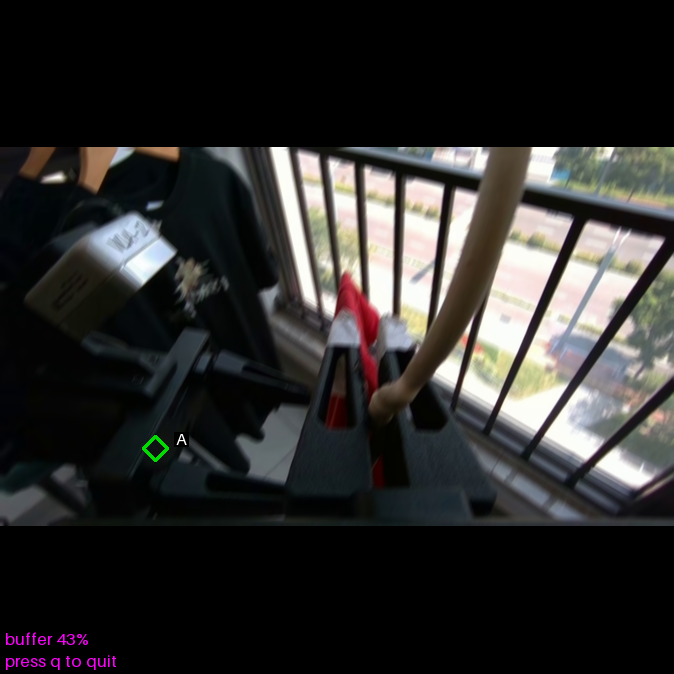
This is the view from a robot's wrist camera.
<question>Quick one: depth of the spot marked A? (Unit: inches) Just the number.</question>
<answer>6.0</answer>
